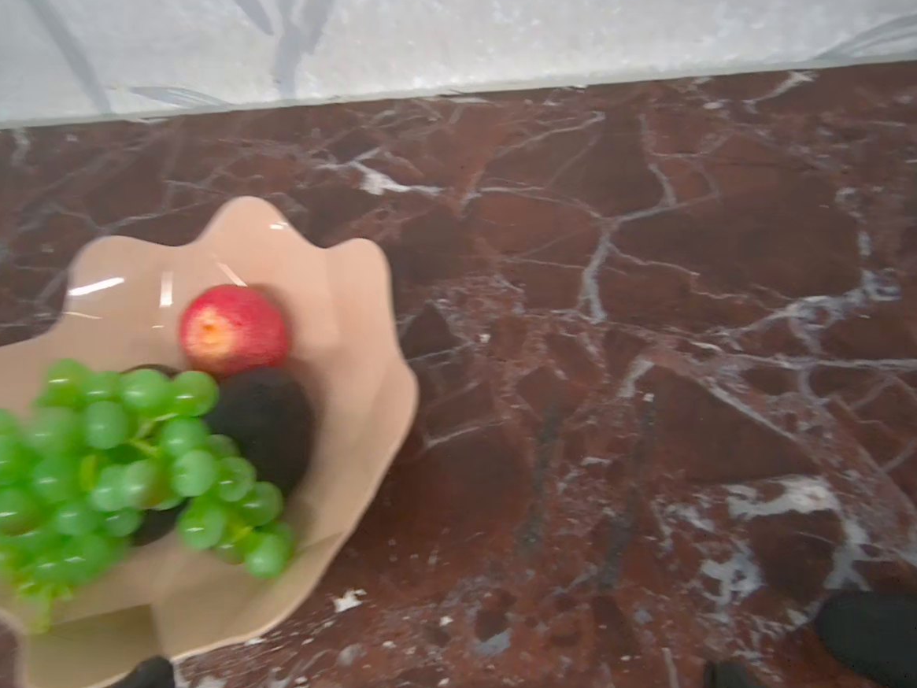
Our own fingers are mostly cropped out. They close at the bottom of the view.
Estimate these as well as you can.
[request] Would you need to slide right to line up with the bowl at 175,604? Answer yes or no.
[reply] No
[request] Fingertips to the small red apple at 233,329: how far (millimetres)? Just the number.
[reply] 236
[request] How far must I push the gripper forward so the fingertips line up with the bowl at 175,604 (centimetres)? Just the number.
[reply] 12.4
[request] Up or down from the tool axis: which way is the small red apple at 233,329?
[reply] down
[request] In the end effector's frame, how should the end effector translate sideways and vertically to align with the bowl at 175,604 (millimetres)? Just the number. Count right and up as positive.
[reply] (-121, -119)
